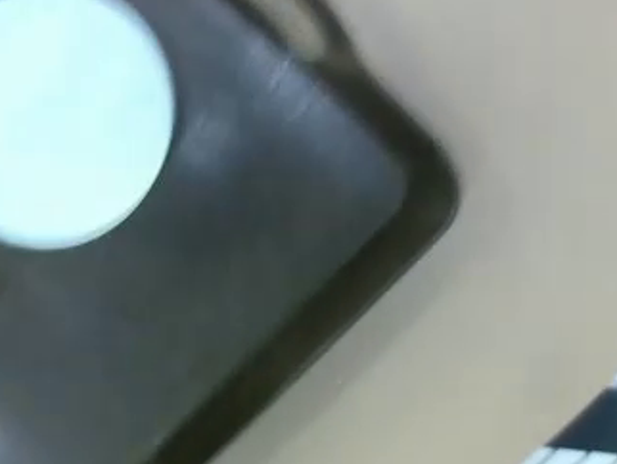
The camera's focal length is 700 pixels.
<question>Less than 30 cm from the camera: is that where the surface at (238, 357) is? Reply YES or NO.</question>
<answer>NO</answer>
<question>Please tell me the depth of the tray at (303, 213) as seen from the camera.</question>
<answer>35.3 cm</answer>
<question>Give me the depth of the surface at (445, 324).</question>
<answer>37.9 cm</answer>
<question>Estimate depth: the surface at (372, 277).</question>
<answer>34.9 cm</answer>
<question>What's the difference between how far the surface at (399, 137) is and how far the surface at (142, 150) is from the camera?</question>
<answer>4.9 cm</answer>
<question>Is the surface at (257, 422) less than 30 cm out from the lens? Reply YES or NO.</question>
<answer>NO</answer>
